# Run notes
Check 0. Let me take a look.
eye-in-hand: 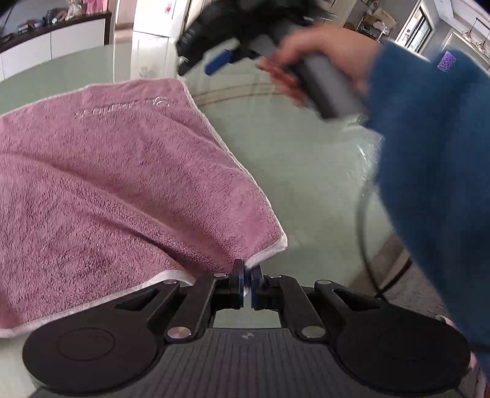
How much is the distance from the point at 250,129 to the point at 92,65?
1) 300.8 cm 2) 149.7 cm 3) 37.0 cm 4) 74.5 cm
3
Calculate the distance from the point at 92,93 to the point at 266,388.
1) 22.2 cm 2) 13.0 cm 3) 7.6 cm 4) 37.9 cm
4
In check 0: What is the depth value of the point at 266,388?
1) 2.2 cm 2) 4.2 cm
2
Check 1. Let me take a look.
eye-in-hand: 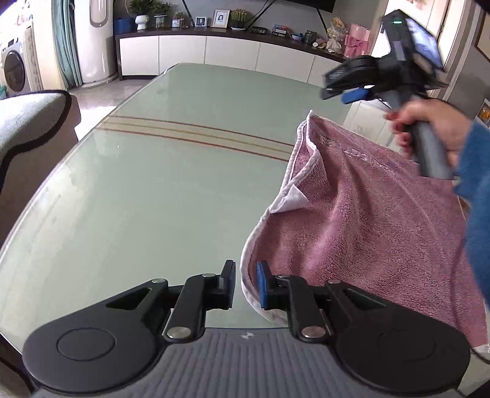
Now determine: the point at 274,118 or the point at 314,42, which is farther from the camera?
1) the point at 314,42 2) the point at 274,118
1
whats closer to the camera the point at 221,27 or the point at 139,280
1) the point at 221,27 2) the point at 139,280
2
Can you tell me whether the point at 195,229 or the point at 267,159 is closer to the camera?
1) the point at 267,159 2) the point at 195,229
2
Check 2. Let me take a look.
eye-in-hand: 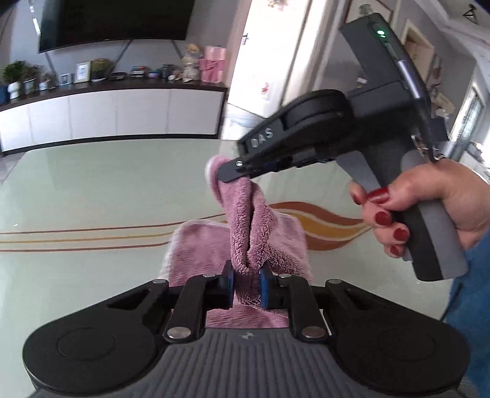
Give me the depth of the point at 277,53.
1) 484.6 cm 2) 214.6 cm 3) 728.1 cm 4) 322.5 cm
2
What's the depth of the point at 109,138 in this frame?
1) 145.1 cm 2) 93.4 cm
1
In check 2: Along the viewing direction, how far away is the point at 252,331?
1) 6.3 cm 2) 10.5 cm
1
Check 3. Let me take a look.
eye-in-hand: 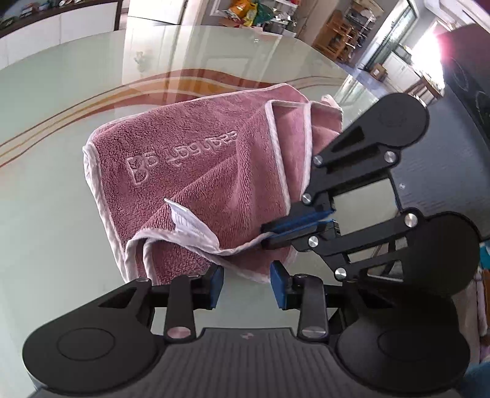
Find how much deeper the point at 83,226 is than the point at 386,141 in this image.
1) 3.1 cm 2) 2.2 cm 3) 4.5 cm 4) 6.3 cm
4
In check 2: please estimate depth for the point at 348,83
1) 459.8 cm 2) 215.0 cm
2
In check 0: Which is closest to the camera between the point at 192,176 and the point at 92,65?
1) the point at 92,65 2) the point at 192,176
2
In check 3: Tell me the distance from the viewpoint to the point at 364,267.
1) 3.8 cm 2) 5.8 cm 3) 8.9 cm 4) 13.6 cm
3
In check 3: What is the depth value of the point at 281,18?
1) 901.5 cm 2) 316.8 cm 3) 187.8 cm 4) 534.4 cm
3
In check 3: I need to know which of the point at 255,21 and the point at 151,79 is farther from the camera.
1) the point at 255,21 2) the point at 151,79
1
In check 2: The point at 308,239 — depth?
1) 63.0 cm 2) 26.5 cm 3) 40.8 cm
3
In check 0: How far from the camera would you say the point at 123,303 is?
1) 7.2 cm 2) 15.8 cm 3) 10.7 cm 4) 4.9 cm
1
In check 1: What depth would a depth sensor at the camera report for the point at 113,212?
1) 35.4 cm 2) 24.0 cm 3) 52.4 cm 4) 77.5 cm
2
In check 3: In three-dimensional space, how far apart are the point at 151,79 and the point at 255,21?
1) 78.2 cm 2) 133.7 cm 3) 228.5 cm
3
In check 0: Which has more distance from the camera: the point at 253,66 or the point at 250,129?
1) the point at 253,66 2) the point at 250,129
1
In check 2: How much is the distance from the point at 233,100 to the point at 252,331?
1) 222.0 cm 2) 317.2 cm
2
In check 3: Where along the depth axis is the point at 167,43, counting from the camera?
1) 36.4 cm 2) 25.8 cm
1
